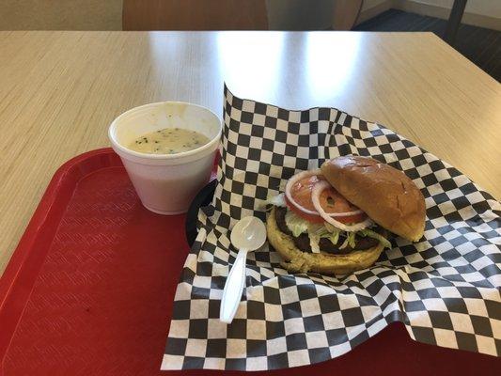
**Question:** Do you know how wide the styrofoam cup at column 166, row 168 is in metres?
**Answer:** 0.11 meters

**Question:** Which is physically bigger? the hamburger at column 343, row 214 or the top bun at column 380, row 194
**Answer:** The hamburger

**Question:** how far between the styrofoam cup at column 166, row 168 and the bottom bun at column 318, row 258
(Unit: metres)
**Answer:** 0.16 meters

